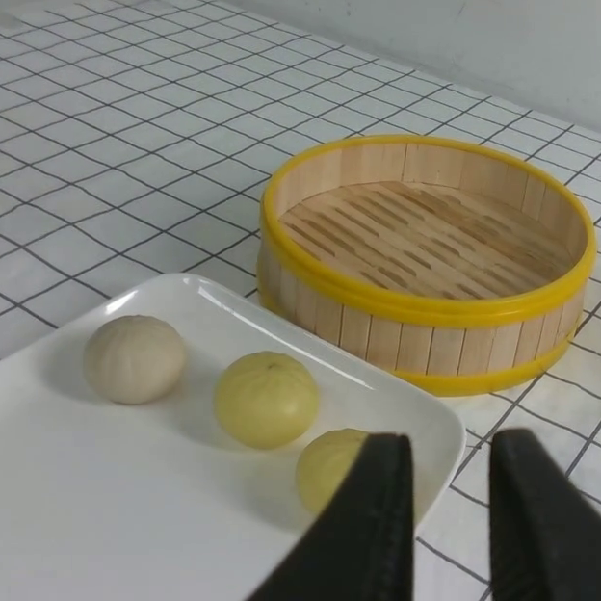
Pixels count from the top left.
<question>Centered and lined up on top of the off-white bun near column 137, row 349, would the basket near column 428, row 252 extend past both ends of it?</question>
<answer>yes</answer>
<question>If the arm reached for the image centre instead of the white plate near column 30, row 491, which way would it be off from the white plate near column 30, row 491, right or left?</question>
<answer>right</answer>
<question>Wiping the photo from its right edge toward its left edge, which gets reached sooner, the yellow bun near column 329, row 455 or the off-white bun near column 137, row 349?</question>
<answer>the yellow bun</answer>
<question>If a camera held a short fixed distance away must tile images to capture a whole object, which of the basket near column 428, row 252 or the off-white bun near column 137, row 349 would need more tiles?</question>
<answer>the basket</answer>
